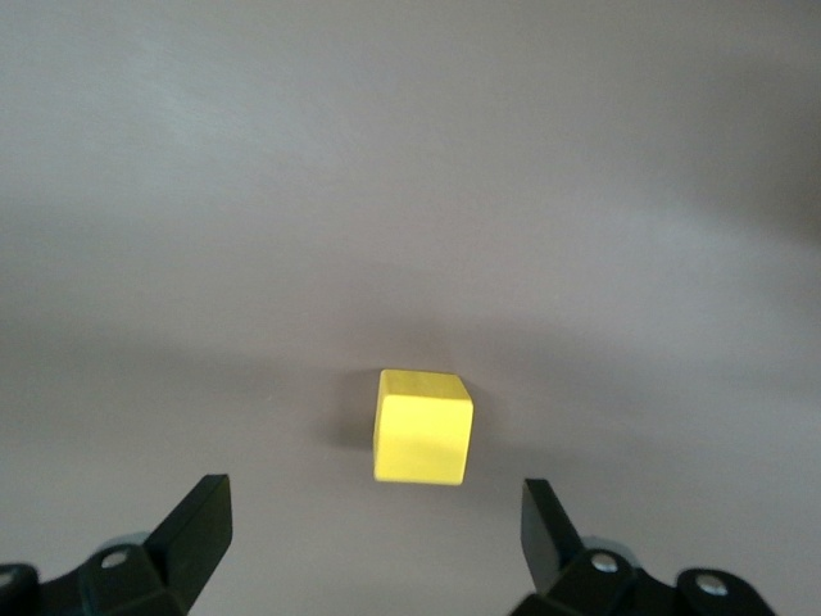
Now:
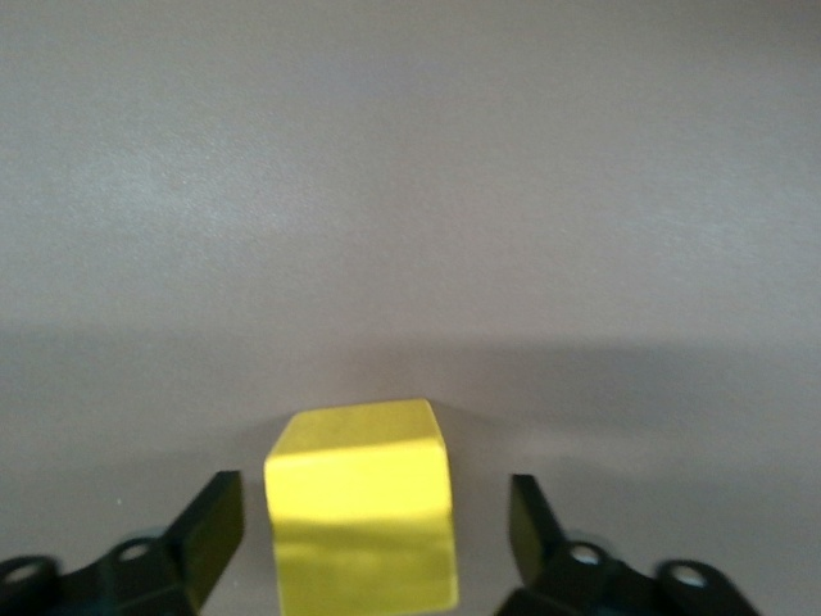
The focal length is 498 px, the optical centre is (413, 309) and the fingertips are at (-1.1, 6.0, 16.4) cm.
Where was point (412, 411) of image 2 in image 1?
[452, 382]
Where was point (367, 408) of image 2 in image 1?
[425, 376]
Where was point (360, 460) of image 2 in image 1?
[430, 406]
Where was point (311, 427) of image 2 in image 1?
[399, 380]
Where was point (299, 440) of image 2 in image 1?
[396, 387]
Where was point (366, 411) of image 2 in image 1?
[427, 376]
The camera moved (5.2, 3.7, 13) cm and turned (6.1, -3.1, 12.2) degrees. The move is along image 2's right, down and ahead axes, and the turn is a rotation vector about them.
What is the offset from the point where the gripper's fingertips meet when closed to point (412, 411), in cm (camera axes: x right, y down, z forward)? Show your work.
Same point in image 1: (452, 382)
Lens distortion: small
Corrected for the turn = (452, 382) rotated by (-6.1, 3.1, -12.2) degrees = (501, 424)
Disparity in x = 501 - 412 = 89 px
Pixels from centre = 501 - 413 = 88 px
Depth = (focal length * move right - pixels from centre * move ahead) / disparity = (498 * 5.2 - 88 * 13) / 89 = (2589.6 - 1144) / 89 = 1445.6 / 89 = 16.2 cm
Right of the camera = (x - centre x) * depth / focal length = (412 - 413) * 16.2 / 498 = 0.0 cm
Down from the camera = (y - centre y) * depth / focal length = (411 - 309) * 16.2 / 498 = 3.3 cm
Offset = (right, down, depth) - fingertips = (0.0, 3.3, 16.2) - (-1.1, 6.0, 16.4) = (1.1, -2.7, -0.2) cm
Between the fingers? no
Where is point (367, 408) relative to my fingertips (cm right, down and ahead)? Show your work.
Same point in image 1: (425, 376)
Lens distortion: small
Corrected for the turn = (425, 376) rotated by (-6.1, 3.1, -12.2) degrees = (472, 424)
Disparity in x = 472 - 367 = 105 px
Pixels from centre = 472 - 413 = 59 px
Depth = (focal length * move right - pixels from centre * move ahead) / disparity = (498 * 5.2 - 59 * 13) / 105 = (2589.6 - 767) / 105 = 1822.6 / 105 = 17.4 cm
Right of the camera = (x - centre x) * depth / focal length = (367 - 413) * 17.4 / 498 = -1.6 cm
Down from the camera = (y - centre y) * depth / focal length = (408 - 309) * 17.4 / 498 = 3.5 cm
Offset = (right, down, depth) - fingertips = (-1.6, 3.5, 17.4) - (-1.1, 6.0, 16.4) = (-0.5, -2.5, 1.0) cm
Between the fingers? no
